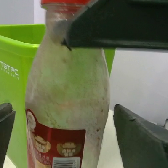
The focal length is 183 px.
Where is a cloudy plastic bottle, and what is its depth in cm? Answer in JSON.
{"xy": [67, 92], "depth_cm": 9.7}
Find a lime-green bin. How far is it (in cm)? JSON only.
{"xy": [6, 63], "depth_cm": 37.5}
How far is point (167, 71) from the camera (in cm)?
74.6
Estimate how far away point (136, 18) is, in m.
0.090
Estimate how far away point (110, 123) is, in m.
0.761
